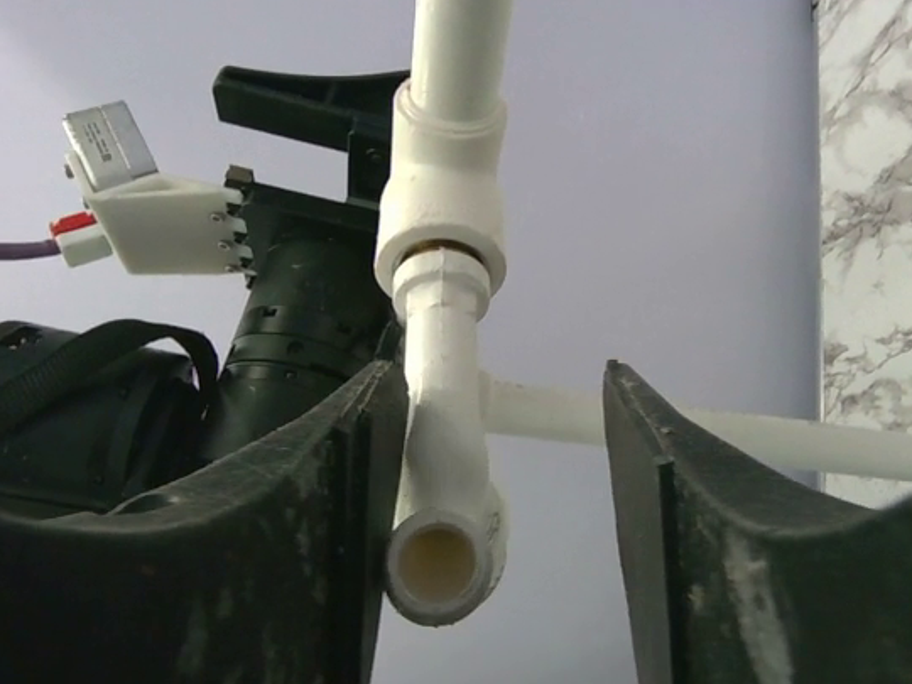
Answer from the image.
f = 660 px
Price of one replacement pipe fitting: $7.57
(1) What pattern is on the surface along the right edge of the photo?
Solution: Grey-brown marble veining on white
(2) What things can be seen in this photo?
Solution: White plastic pipes and fittings, black gripper fingers, a black robot arm with a small silver device on it, and a marble-patterned surface.
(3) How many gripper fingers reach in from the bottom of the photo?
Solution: There are two gripper fingers.
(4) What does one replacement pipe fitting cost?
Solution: $7.57
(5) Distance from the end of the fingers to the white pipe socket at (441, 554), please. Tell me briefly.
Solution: 3.8 cm.
